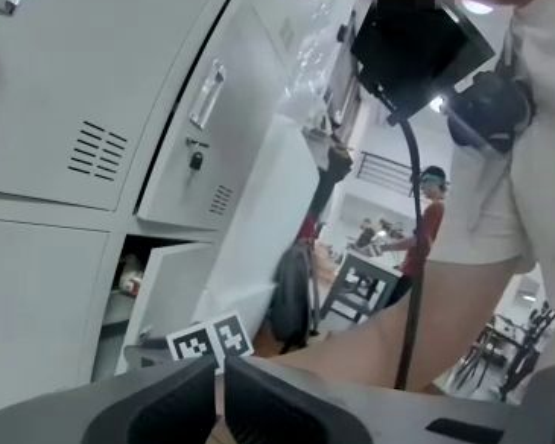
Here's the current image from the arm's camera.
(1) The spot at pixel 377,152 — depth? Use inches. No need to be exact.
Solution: about 231 in
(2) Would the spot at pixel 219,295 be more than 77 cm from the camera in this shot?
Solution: no
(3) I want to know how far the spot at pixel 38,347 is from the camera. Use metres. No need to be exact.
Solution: about 0.19 m
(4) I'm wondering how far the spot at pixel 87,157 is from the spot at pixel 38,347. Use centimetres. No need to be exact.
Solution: about 29 cm
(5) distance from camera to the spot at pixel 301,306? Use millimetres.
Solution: about 930 mm
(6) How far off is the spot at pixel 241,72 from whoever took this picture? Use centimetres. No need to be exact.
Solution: about 41 cm
